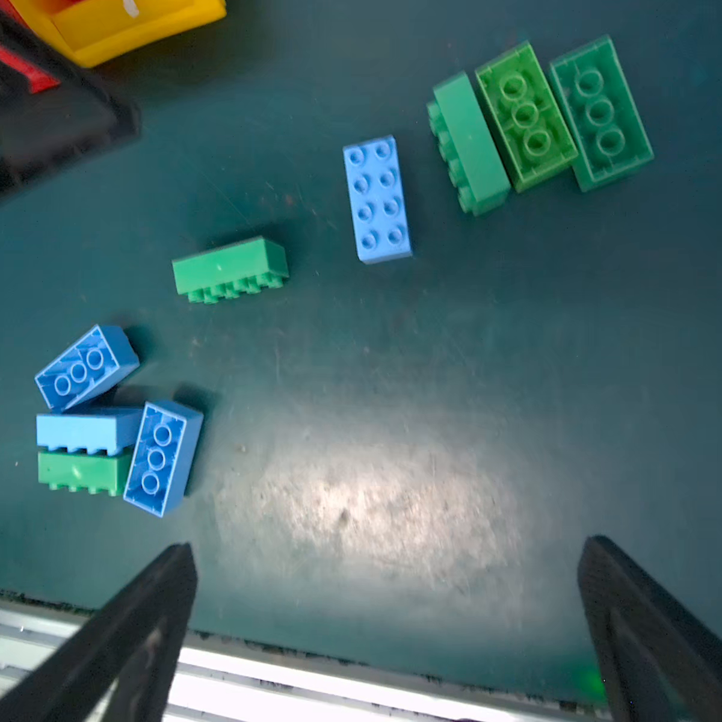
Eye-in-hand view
<question>To push the blue brick seen at x=372, y=159 toward the green brick seen at x=588, y=79, which side of the blue brick seen at x=372, y=159 does my hand go on, right or left, from the camera's view?</question>
<answer>Left</answer>
<question>After a left-right flip of the picture, where would the light blue lego seen at x=99, y=359 sit relative to the green brick seen at x=588, y=79: left or right?</question>
<answer>Right</answer>
<question>If someone who confuses left with right were asked to point at the object on the left here, which would they point at, the light blue lego seen at x=99, y=359 or the blue brick seen at x=372, y=159?</question>
<answer>The blue brick</answer>
